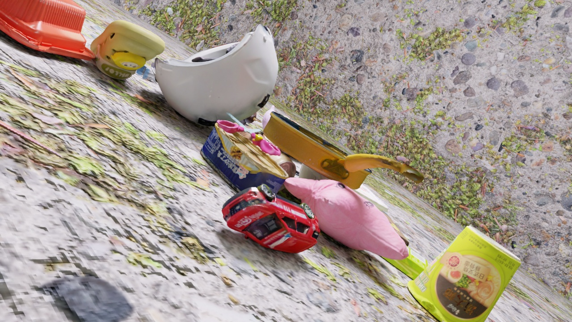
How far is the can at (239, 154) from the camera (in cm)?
57.4
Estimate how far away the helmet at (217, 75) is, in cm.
75.3
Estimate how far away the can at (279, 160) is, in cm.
65.1
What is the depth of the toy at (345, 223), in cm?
57.6
